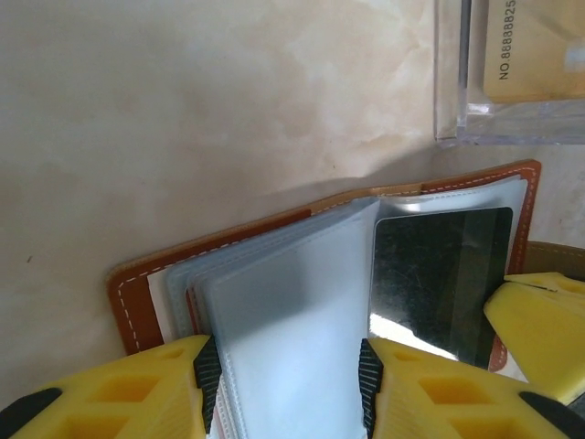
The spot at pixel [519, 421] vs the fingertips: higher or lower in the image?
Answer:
lower
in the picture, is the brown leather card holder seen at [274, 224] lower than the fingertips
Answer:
no
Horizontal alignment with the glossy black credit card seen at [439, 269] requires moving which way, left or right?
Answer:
right
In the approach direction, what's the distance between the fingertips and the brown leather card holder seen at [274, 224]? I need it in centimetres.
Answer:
2.4 cm
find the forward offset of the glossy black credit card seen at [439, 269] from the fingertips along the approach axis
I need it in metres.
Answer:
0.037 m
